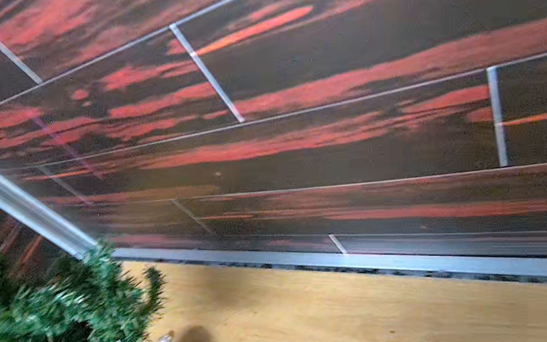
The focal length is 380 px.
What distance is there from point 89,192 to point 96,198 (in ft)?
0.069

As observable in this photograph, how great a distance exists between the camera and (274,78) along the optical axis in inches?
13.41

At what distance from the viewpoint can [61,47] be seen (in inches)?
15.72

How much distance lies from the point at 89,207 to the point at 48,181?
8.4 centimetres

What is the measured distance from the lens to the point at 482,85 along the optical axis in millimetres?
286

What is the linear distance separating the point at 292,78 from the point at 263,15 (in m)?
0.058

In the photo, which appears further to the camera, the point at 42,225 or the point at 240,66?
the point at 42,225

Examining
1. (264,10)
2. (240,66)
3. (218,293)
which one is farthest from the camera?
(218,293)

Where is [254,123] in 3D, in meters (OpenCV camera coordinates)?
(-0.018, -0.046, 0.395)

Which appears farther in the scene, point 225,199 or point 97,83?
point 225,199

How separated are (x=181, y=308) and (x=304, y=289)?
0.791 ft

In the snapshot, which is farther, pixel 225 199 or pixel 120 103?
pixel 225 199

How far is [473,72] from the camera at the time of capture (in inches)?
11.05

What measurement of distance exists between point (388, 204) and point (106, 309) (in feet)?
1.088

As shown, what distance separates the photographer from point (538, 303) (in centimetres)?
39.4

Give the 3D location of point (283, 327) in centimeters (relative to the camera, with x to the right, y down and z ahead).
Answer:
(1.6, 21.1, 53.2)

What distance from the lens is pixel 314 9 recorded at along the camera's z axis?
0.919 ft

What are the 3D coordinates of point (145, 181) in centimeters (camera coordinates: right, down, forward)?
(-19.5, 1.6, 58.3)

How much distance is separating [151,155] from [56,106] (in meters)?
0.128

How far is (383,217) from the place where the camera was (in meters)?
0.463

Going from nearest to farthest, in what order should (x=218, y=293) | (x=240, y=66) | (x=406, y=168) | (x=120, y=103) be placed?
(x=240, y=66)
(x=406, y=168)
(x=120, y=103)
(x=218, y=293)

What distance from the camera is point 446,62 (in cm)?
28.2

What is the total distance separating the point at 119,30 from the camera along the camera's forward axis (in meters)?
0.354
